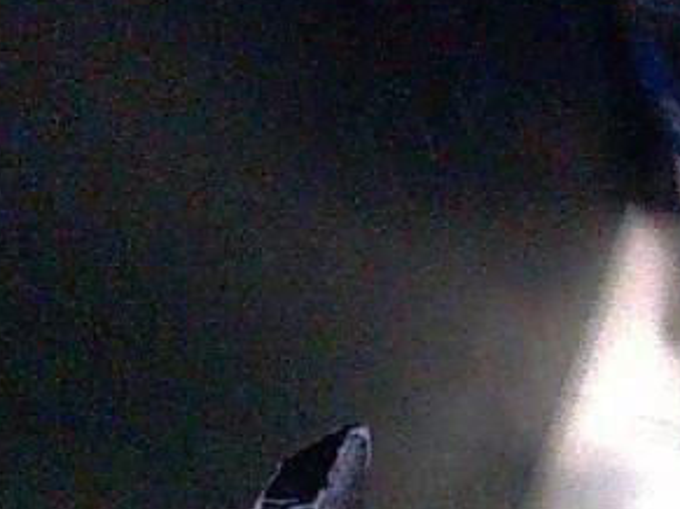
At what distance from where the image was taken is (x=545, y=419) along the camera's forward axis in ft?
2.03

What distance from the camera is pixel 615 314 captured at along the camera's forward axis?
712 millimetres

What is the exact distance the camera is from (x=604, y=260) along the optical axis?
0.67m

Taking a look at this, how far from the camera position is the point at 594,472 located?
2.219ft

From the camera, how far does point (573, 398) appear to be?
0.70 metres

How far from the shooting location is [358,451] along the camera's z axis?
0.361 ft

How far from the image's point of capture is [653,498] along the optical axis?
2.151 feet
